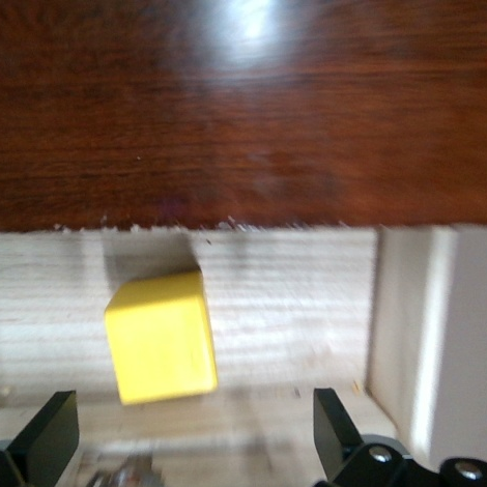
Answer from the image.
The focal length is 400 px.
(1) How far left/right must the TCP travel to sit in line with the small bright yellow block? Report lengths in mm. Return JSON. Use signs: + is right.
Solution: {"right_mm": -20}
(2) How far forward along the gripper's pointing direction does the small bright yellow block sit relative to the gripper's fingertips? Report lengths in mm. Return JSON.
Solution: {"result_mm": 25}
